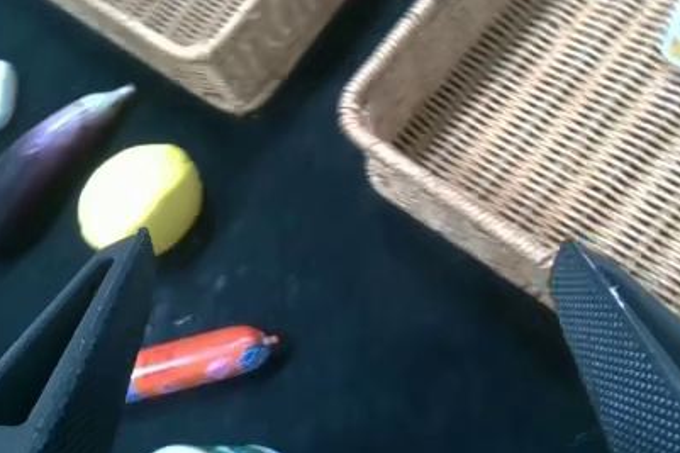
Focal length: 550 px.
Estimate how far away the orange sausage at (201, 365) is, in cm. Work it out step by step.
True size ~ 2.7 cm
Edge pixels: (194, 337), (205, 382)
Apparent size = sqrt((205 - 194)**2 + (382 - 337)**2) = 46 px
Depth = focal length * true size / apparent size = 550 * 2.7 / 46 = 32.3 cm
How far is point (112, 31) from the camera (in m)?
0.413
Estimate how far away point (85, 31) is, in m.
0.475
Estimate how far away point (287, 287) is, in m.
0.347
